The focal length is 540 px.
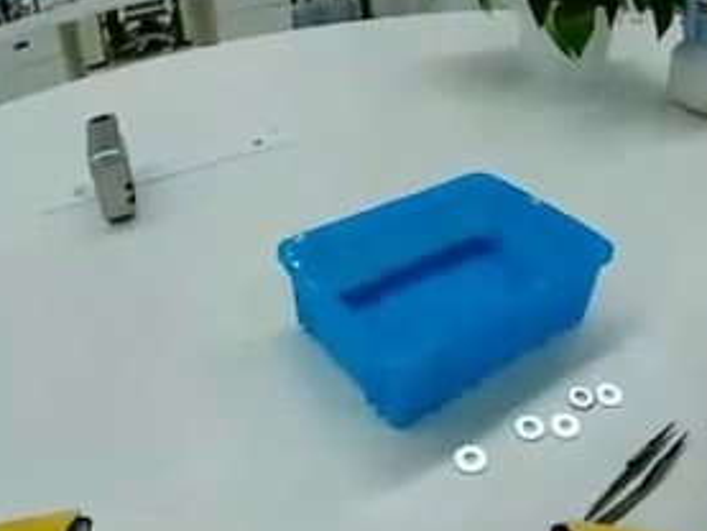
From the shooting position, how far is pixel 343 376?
0.973 ft

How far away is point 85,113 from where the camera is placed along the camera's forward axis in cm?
71.7

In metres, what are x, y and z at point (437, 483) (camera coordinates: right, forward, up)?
(0.041, 0.238, -0.103)

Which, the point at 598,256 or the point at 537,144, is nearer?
the point at 598,256

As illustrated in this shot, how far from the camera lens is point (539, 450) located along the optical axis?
248mm

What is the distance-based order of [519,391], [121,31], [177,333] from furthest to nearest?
[121,31], [177,333], [519,391]

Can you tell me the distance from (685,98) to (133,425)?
29.76 inches

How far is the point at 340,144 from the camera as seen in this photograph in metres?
0.55

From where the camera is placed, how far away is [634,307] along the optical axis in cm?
32.7

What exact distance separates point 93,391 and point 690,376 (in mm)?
360

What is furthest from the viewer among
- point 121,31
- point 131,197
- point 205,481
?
point 121,31

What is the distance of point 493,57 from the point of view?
2.667 ft

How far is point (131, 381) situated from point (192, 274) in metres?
0.10

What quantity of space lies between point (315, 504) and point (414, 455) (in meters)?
0.05

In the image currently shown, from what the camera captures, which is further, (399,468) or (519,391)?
(519,391)

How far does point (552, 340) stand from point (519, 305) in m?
0.06

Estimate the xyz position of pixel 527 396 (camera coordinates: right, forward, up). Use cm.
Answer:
(9.5, 27.7, -7.2)

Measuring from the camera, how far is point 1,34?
1.91 m

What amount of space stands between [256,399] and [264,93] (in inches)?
20.88

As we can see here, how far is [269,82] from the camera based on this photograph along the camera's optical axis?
748 millimetres

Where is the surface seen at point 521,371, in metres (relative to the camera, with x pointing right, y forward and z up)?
(0.096, 0.292, -0.060)

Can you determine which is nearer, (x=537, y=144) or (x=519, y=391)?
(x=519, y=391)

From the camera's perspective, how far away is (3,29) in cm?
204.3
